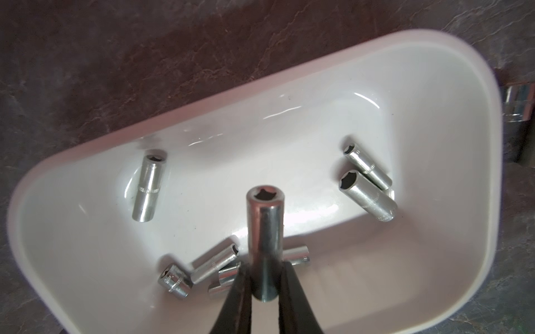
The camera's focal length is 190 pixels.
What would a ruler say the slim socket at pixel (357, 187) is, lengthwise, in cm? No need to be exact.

I make the slim socket at pixel (357, 187) about 5cm.

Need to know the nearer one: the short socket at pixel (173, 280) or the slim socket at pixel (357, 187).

I'd say the slim socket.

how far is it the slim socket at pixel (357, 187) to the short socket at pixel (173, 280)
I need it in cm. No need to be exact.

Around 17cm.

